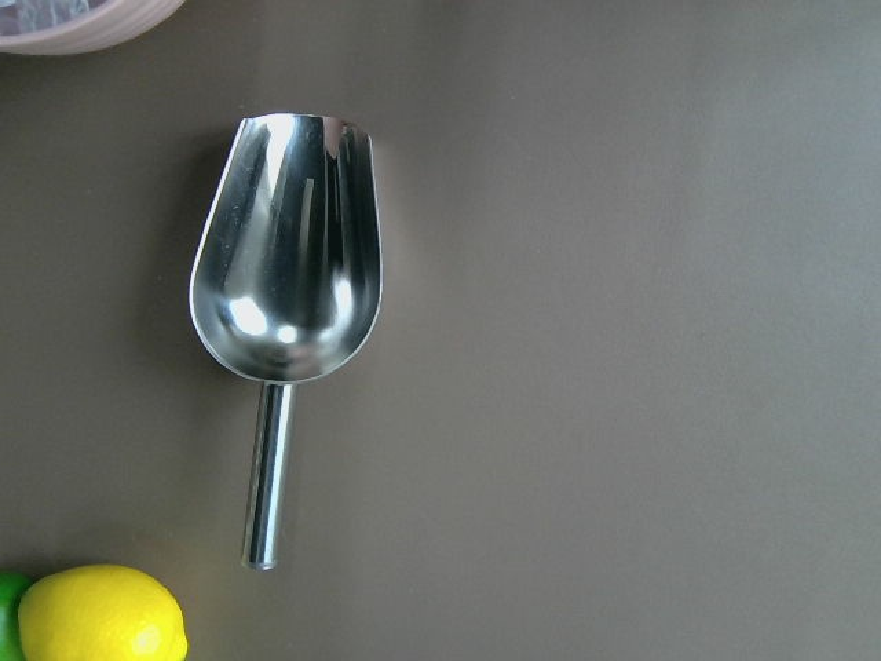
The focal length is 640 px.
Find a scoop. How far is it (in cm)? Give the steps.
Location: (285, 282)
Endpoints: (192, 314), (350, 359)
Apparent span = sqrt((350 - 192)^2 + (359 - 314)^2) = 164 px
Physical span ≈ 8.3 cm
Depth = focal length * physical span / apparent span = 640 * 8.3 / 164 = 32.4 cm
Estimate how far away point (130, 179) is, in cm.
35.9
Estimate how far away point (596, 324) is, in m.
0.367
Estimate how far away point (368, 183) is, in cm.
33.4
